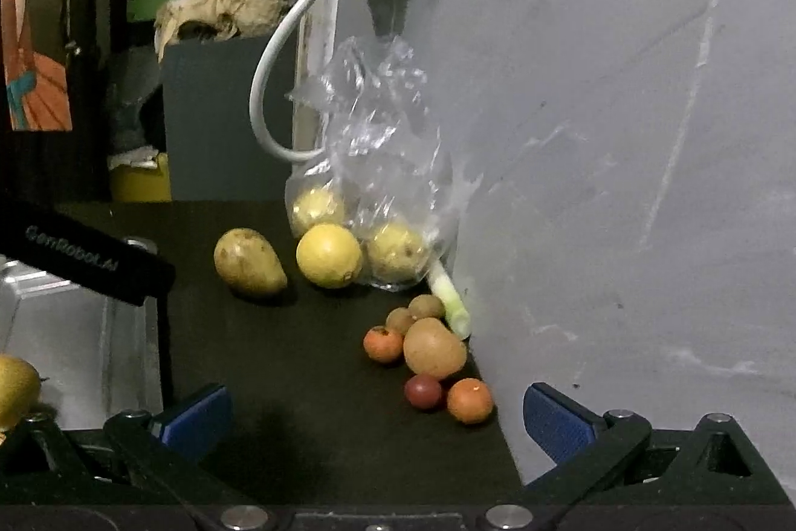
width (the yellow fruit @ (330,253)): 6.0 cm
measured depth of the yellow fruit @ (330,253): 38.4 cm
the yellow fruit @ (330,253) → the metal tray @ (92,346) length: 21.8 cm
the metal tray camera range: 30.9 cm
